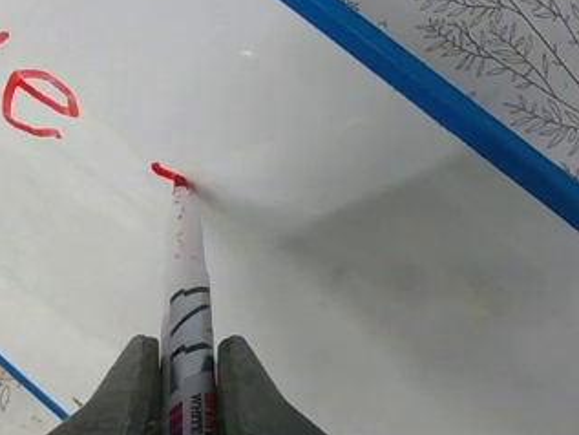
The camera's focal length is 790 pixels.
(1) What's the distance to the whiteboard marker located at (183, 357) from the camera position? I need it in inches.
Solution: 5.5 inches
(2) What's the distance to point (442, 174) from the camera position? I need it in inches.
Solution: 6.0 inches
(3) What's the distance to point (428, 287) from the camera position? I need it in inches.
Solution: 6.7 inches
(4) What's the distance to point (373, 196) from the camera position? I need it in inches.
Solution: 6.5 inches
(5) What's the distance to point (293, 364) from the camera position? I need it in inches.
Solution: 8.2 inches
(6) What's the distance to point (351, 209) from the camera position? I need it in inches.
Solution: 6.7 inches
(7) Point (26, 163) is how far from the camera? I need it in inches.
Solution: 8.6 inches
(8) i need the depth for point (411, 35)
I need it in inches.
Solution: 13.2 inches
